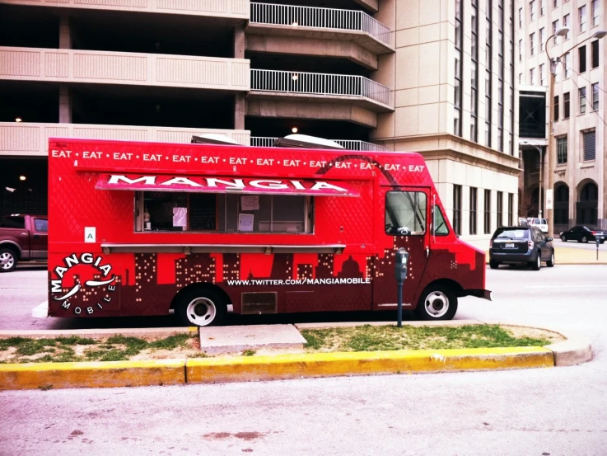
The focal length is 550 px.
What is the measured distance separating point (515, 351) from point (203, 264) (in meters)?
4.42

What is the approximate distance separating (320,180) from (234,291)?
2.16 m

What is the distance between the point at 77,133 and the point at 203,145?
55.1 feet

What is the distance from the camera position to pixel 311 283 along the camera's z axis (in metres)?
8.53

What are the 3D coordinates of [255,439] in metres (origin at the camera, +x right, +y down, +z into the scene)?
(-0.39, 1.74, 4.49)

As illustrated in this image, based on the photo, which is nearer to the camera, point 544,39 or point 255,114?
point 255,114

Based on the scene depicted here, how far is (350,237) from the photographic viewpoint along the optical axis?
8665mm

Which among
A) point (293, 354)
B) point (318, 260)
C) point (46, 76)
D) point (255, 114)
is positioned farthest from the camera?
point (255, 114)

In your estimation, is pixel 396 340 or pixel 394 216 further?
pixel 394 216

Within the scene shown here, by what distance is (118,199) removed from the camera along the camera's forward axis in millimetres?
7889

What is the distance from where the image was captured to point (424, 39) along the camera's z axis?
28.8 metres

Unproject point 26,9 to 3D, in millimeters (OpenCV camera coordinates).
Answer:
(-11318, -8926, 22351)

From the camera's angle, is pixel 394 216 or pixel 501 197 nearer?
pixel 394 216

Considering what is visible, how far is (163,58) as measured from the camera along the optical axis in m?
22.9

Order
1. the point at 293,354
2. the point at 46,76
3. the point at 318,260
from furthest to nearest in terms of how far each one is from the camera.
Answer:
the point at 46,76 > the point at 318,260 > the point at 293,354

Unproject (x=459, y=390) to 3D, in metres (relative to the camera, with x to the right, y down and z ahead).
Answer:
(1.64, 1.71, 5.75)

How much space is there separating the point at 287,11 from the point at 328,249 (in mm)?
22624

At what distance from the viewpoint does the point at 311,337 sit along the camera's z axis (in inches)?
284

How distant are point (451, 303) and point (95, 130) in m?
18.3

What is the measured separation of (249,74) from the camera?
24592 mm

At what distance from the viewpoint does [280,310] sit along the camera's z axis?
8461mm

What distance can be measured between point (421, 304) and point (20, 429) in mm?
6248

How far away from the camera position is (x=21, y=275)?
16.2 metres
